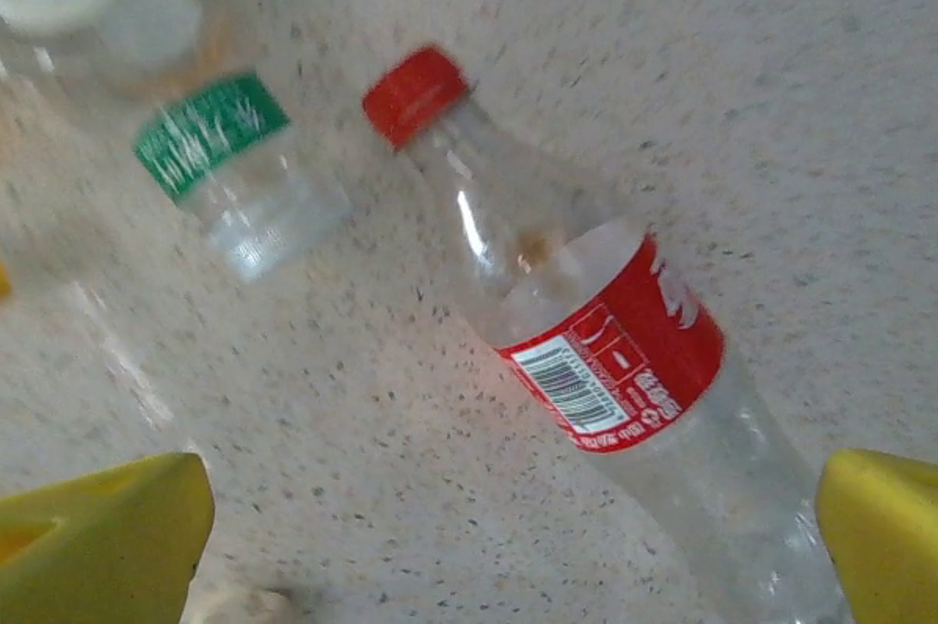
The side-to-side move that centers the gripper on the red-capped bottle @ x=579, y=344 is 20 mm to the right.
The remaining forward travel before the fingers are even with the red-capped bottle @ x=579, y=344 is 74 mm.
